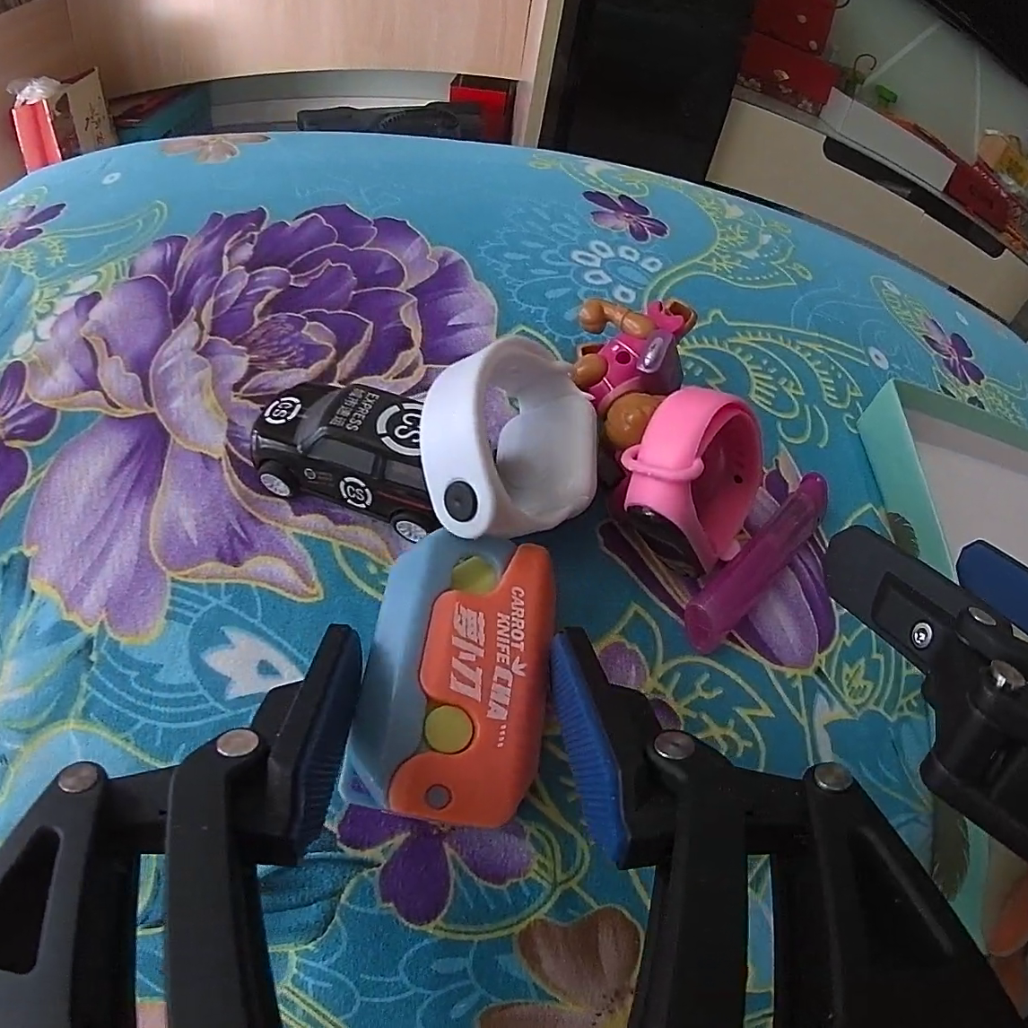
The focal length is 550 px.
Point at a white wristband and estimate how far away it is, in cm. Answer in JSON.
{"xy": [512, 446], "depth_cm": 15.2}
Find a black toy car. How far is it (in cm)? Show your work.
Pixel: (342, 455)
Endpoints: (337, 502), (376, 387)
Size in pixels = sqrt((376 - 337)^2 + (502 - 387)^2) = 121 px
Real size: about 3.4 cm
Depth = focal length * real size / size in pixels = 550 * 3.4 / 121 = 15.5 cm
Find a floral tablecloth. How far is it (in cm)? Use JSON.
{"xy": [100, 437], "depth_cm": 16.3}
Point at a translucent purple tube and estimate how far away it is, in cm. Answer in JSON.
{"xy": [754, 571], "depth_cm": 14.4}
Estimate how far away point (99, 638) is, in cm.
12.8
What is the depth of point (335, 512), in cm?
15.8
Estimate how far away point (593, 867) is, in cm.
11.0
